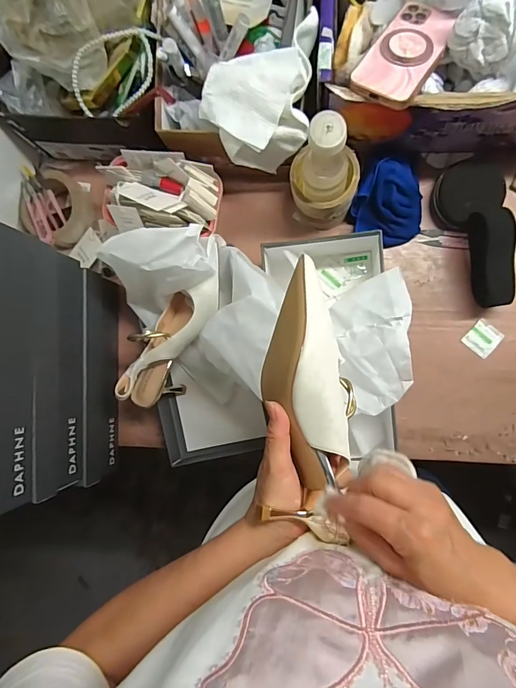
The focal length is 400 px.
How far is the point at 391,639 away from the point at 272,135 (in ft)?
1.69

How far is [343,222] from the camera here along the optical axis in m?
0.60

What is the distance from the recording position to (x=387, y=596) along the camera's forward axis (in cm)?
23.7

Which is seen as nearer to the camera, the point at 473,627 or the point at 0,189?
the point at 473,627

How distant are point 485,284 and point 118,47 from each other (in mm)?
566

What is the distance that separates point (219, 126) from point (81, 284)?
10.51 inches

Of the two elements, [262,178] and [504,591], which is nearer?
[504,591]

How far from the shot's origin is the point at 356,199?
567 millimetres

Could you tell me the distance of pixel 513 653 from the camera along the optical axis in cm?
19.6

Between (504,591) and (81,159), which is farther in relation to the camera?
(81,159)

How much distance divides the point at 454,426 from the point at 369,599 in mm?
397

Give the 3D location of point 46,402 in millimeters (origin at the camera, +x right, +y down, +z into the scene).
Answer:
(-243, 73, 480)

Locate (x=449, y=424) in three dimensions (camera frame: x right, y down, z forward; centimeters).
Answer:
(28.8, 12.3, 56.3)

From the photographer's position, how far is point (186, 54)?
21.83 inches

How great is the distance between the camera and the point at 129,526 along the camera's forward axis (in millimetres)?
1323

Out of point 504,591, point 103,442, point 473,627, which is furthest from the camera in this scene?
point 103,442

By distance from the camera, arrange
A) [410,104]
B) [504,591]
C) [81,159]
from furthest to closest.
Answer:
[81,159] → [410,104] → [504,591]

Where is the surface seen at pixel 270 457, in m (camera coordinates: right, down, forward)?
(0.012, 0.097, 0.325)

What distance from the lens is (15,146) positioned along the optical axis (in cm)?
63.2

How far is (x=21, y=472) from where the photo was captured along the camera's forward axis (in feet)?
1.45

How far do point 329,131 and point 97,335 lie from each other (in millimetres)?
396

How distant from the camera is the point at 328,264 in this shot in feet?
1.97

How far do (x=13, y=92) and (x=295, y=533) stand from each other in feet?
2.14
